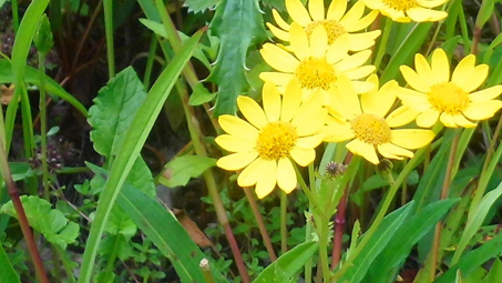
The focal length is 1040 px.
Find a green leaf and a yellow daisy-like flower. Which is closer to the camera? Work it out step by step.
Green leaf: at (181, 259), depth ~ 34.0 cm
Yellow daisy-like flower: at (316, 62), depth ~ 29.7 cm
Comparison: 29.7 < 34.0
Closer to the camera: yellow daisy-like flower
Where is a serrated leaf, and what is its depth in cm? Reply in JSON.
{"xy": [114, 111], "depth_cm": 37.9}
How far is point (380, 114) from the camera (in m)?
0.287
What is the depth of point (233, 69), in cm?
33.6
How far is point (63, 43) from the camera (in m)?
0.443
